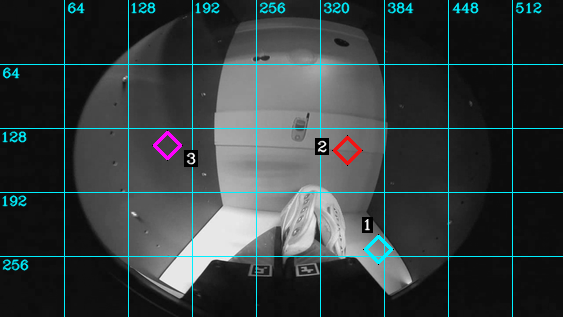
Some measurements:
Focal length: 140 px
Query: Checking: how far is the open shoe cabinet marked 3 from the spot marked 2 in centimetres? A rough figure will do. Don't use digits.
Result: twenty-seven centimetres
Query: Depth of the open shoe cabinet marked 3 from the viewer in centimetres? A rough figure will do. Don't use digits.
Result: fourteen centimetres
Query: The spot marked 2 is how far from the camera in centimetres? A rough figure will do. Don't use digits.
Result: twenty-three centimetres
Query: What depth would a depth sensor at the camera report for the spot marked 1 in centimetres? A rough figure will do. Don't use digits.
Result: fifteen centimetres
